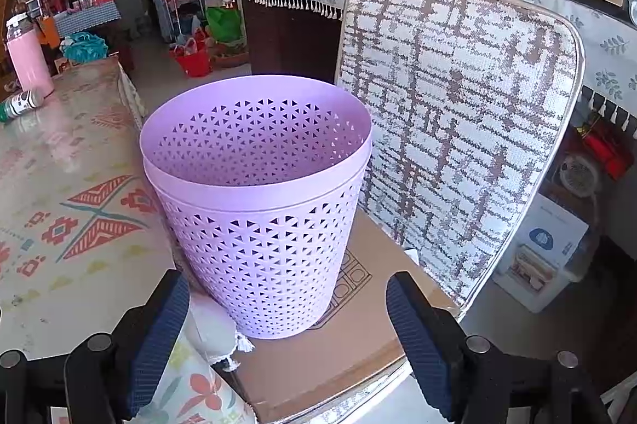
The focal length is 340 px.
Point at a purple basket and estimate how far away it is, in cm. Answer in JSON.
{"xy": [254, 165], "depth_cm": 43.2}
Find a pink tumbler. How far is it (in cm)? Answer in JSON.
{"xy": [23, 46], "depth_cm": 45.5}
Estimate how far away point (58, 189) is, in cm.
27.8
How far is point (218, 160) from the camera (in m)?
0.41
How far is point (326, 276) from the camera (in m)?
0.33
